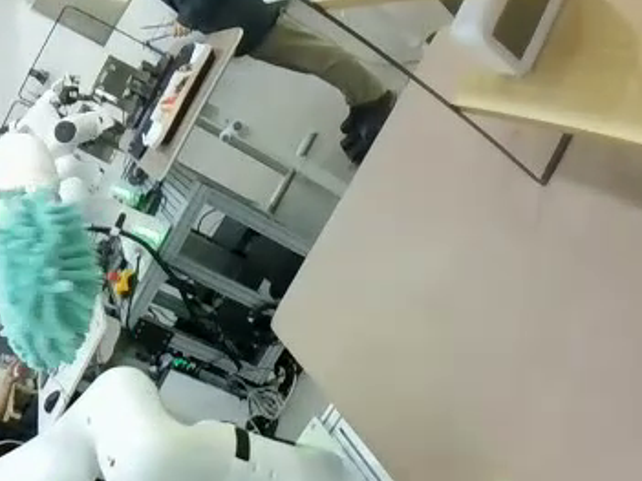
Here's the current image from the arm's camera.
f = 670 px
camera distance difference pixel (238, 152) vs pixel (611, 465): 6.3 ft
pixel (302, 196) camera depth: 8.3 ft
closer to camera (pixel (110, 28) vs pixel (333, 48)): pixel (333, 48)
pixel (202, 48) z-depth: 7.0 ft
sensor-to-pixel (86, 35) distance: 16.6 ft
